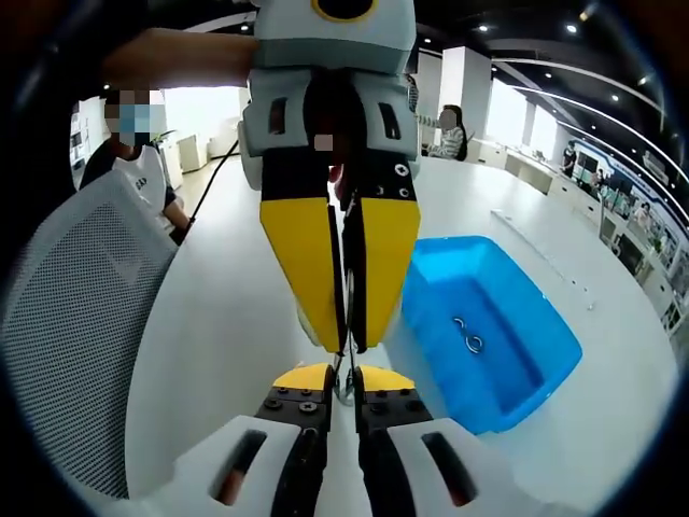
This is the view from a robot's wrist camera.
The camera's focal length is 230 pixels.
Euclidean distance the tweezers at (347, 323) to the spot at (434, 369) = 119 mm
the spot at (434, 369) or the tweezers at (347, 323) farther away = the spot at (434, 369)
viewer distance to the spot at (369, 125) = 78 mm
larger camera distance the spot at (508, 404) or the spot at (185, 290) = the spot at (185, 290)
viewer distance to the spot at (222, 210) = 345 mm
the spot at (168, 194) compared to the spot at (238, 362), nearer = the spot at (238, 362)
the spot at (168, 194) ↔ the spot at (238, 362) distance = 825 mm
